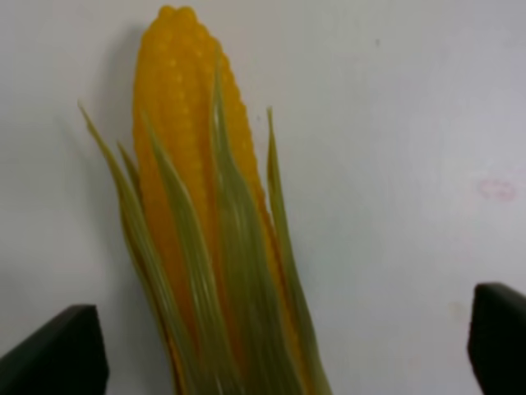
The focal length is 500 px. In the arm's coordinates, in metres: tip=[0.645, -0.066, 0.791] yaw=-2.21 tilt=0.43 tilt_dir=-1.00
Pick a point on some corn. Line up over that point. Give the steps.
Corn: pixel (209, 239)
Spot straight below the gripper: (271, 309)
Gap right in the picture ~ -0.017 m
Gap up in the picture ~ 0.019 m
Picture right, in the arm's axes = (cos(yaw), sin(yaw)) = (cos(-2.21), sin(-2.21)) = (-0.597, -0.803)
Picture up, in the arm's axes = (-sin(yaw), cos(yaw)) = (0.803, -0.597)
Move = gap right * picture right + gap up * picture up = -0.017 * (-0.597, -0.803) + 0.019 * (0.803, -0.597) = (0.025, 0.002) m
Target = tip + move = (0.645, -0.066) + (0.025, 0.002) = (0.670, -0.064) m
Length of the move = sqrt(0.025**2 + 0.002**2) = 0.025 m
Lined up before moving (within 0.02 m)? 0.025 >= 0.02, so no
